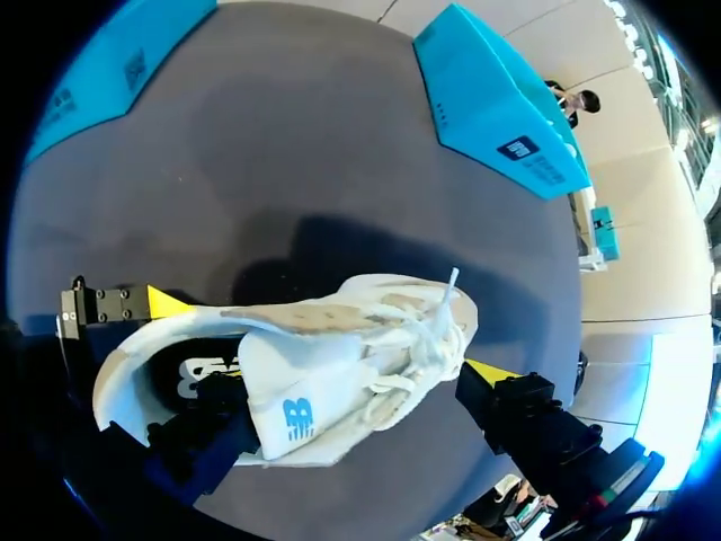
Of the spot at [255, 364] and the spot at [542, 145], the more distant from the viewpoint is the spot at [542, 145].
Comparing the shoe located at [338, 362] and the spot at [376, 277], the smaller distance from the camera belongs to the shoe located at [338, 362].
Taking depth into account, the shoe located at [338, 362] and the white tongue located at [295, 410] are 2.8cm apart.
The white tongue located at [295, 410] appears at a camera distance of 7.6cm.
